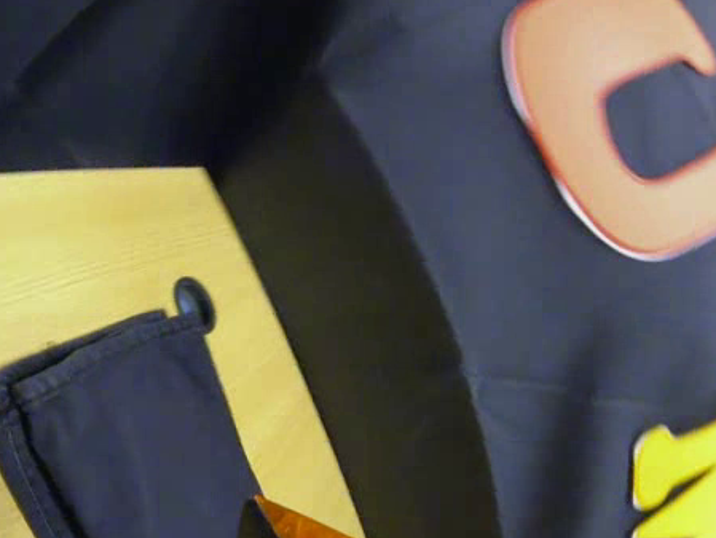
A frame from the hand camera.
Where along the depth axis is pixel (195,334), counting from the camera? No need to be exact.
The depth is 383 millimetres.
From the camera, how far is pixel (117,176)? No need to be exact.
Maybe 404 millimetres.
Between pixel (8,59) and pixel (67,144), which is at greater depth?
Pixel (67,144) sits farther back.
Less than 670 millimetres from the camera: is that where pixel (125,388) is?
yes
